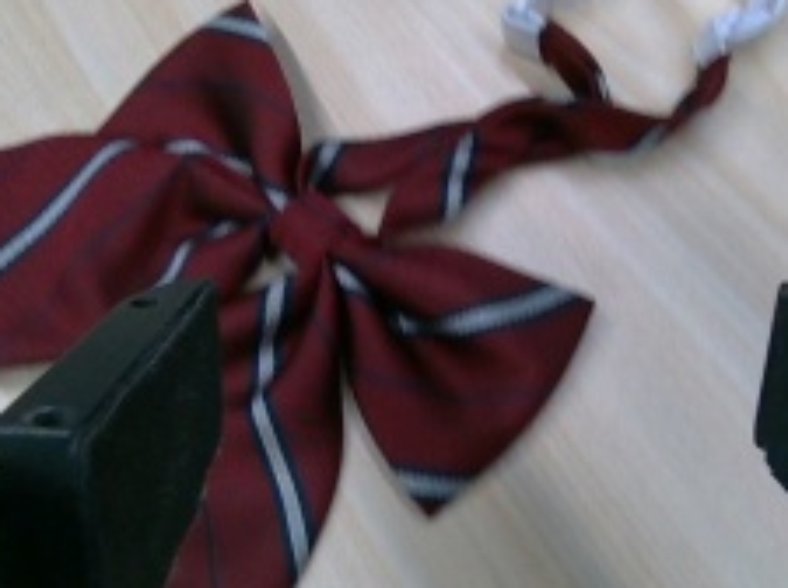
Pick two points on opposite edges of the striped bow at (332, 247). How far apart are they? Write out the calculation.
Physical span ≈ 12.7 cm
Edge pixels: (169, 58), (507, 450)
Span in pixels = √((507 - 169)² + (450 - 58)²) = 518 px
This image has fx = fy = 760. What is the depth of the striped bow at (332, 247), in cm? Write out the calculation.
Distance = focal length × physical span / span in pixels = 760 × 12.7 / 518 = 18.6 cm
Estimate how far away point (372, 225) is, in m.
0.186
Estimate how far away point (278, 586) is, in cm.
15.9
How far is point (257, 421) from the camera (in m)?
0.164
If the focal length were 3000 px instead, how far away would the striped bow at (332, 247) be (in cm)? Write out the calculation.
Distance = focal length × physical span / span in pixels = 3000 × 12.7 / 518 = 73.6 cm
